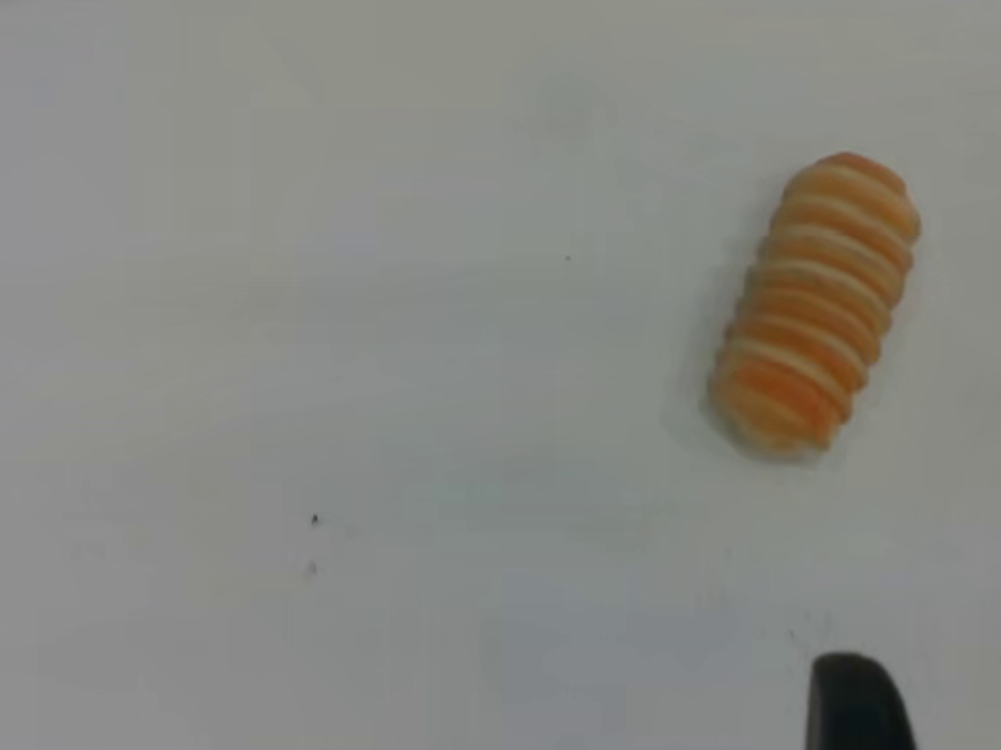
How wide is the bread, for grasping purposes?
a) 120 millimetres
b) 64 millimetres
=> b
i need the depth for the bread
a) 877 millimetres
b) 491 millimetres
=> b
